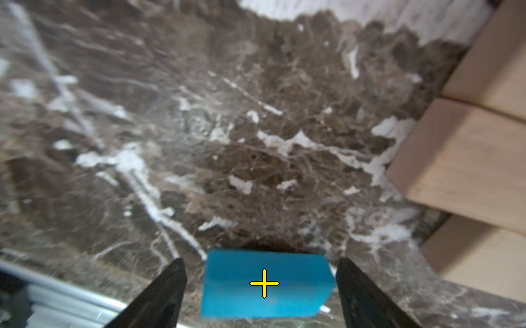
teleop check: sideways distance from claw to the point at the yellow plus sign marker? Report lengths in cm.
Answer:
Probably 0.1 cm to the right.
